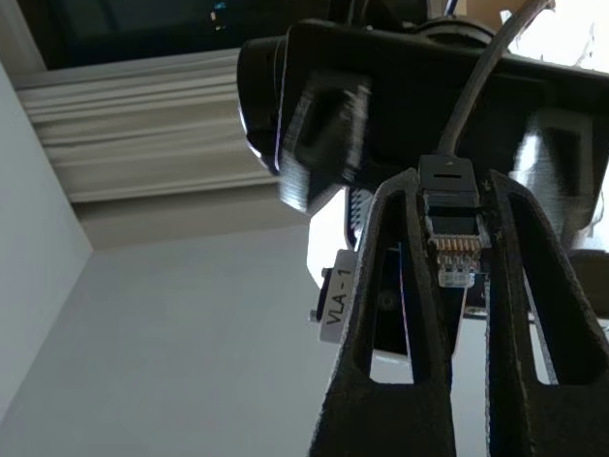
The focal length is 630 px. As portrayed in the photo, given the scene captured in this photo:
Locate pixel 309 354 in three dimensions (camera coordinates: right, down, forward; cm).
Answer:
(2.4, 43.4, 222.2)

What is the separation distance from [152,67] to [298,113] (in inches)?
99.75

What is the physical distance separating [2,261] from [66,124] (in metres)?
0.634

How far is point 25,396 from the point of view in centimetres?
231.8

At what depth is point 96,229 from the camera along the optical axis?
2.909 m

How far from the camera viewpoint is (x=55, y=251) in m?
2.676

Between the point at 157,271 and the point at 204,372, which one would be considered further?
the point at 157,271

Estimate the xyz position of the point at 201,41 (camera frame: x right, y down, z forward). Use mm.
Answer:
(-405, -762, 2630)

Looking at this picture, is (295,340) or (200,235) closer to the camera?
(295,340)

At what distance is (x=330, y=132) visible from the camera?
0.216 meters

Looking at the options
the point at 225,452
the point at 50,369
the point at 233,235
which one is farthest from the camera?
the point at 233,235

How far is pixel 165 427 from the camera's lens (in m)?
2.093

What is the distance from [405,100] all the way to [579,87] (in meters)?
0.057

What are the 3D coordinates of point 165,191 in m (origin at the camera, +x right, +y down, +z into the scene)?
(-0.588, -0.166, 2.850)

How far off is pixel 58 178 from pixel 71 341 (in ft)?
2.339

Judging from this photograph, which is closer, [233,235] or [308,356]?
[308,356]

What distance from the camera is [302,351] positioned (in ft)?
7.314

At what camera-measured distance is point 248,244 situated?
2.779 metres

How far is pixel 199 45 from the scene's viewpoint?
8.671ft

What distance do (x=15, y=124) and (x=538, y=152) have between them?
8.584 ft

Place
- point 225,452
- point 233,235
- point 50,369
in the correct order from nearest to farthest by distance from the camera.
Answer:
1. point 225,452
2. point 50,369
3. point 233,235

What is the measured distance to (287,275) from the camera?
2576 mm

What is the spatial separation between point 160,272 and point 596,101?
8.674 feet
